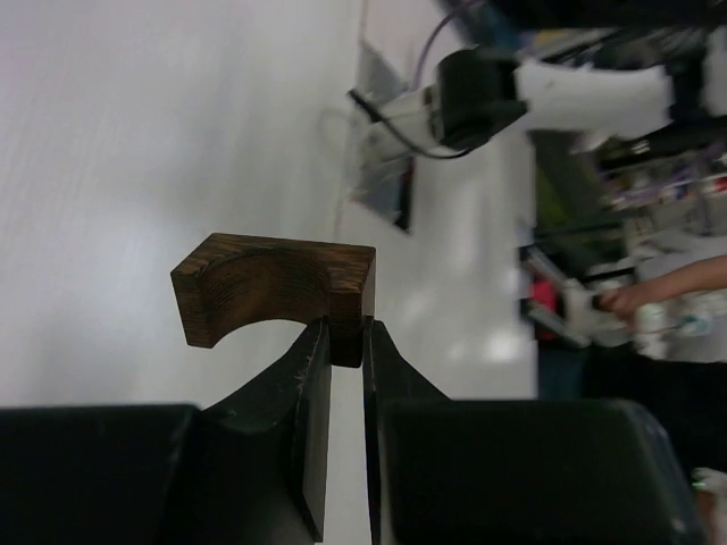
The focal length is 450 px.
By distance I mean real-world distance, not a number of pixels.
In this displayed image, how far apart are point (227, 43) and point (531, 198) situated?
0.80 meters

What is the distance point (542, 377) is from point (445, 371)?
49.1cm

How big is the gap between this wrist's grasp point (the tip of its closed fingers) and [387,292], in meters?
0.36

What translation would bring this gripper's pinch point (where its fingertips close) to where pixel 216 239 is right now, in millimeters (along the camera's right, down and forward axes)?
(-45, -30, 2)

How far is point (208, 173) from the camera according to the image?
13.44 inches

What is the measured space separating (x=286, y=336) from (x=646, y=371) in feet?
2.83

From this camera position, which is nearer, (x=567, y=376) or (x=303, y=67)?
(x=303, y=67)

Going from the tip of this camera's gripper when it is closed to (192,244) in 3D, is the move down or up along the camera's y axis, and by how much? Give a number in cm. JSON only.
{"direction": "up", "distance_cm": 3.9}

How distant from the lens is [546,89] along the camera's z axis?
423 millimetres

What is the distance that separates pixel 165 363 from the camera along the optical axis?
0.980ft

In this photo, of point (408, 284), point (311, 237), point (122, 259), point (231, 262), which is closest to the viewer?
point (231, 262)

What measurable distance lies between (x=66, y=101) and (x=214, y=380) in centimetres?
20.5

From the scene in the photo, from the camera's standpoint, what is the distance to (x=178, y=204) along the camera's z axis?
318 millimetres

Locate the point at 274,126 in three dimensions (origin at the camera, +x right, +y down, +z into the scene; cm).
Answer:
(-8.4, -13.2, 40.1)

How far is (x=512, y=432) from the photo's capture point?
0.03 meters

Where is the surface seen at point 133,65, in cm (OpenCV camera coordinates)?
(-16.1, -14.2, 30.2)

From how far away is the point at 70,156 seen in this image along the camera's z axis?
26.5 centimetres

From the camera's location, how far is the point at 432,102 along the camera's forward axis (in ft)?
1.49

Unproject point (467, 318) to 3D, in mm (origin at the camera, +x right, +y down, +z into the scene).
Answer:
(151, 69, 673)

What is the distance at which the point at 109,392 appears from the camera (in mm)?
269

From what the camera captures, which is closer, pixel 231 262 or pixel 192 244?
pixel 231 262

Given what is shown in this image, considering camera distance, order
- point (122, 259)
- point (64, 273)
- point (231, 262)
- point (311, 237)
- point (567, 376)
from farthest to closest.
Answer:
point (567, 376) → point (311, 237) → point (122, 259) → point (64, 273) → point (231, 262)

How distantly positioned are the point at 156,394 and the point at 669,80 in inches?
21.76

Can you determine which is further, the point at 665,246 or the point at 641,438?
the point at 665,246

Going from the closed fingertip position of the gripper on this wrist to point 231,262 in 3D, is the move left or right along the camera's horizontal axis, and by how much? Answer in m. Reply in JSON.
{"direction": "left", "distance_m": 0.037}

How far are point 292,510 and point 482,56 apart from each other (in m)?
0.43

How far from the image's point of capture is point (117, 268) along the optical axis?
28.0cm
